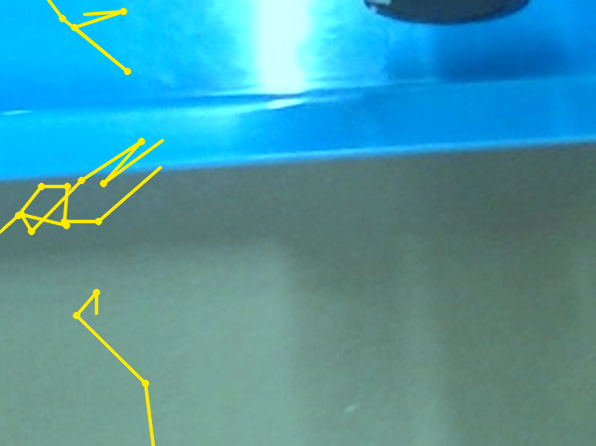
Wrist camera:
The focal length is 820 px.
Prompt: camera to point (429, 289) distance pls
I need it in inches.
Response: Around 7.5 inches.

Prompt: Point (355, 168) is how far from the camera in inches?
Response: The camera is 7.8 inches from point (355, 168).

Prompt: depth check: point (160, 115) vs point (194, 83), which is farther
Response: Point (194, 83) is more distant.

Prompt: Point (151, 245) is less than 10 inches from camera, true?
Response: yes

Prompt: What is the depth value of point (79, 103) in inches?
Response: That's 8.3 inches.

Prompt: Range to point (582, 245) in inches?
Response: It's about 7.4 inches away.

